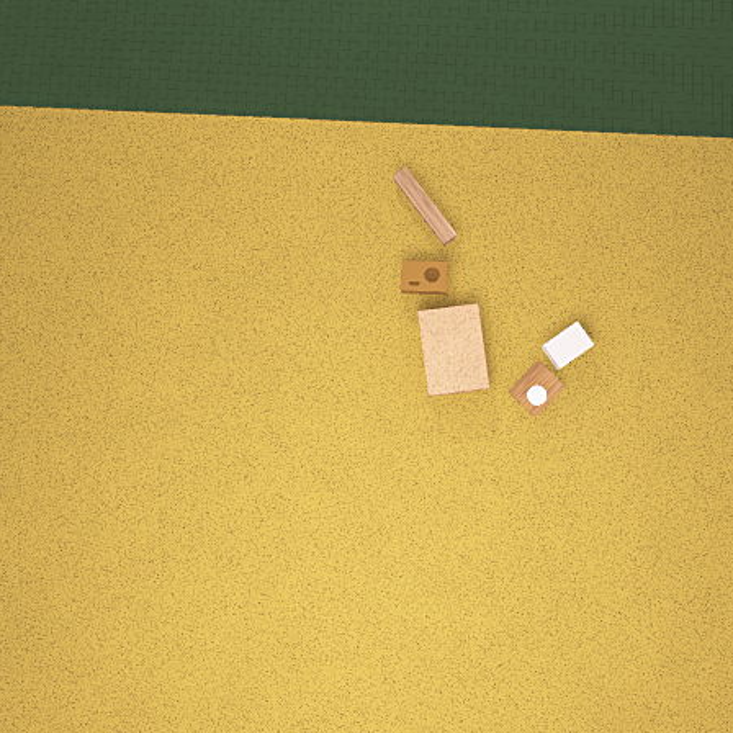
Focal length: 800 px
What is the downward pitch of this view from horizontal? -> approximately 82°
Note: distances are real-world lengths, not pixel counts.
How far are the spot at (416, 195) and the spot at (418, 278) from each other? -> approximately 0.123 meters
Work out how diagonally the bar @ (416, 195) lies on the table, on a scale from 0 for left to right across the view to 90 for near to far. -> approximately 54°
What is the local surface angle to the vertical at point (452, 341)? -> approximately 90°
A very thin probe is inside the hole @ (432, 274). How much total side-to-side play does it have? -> approximately 0.022 meters
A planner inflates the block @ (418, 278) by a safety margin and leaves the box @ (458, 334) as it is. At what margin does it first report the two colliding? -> approximately 0.023 meters
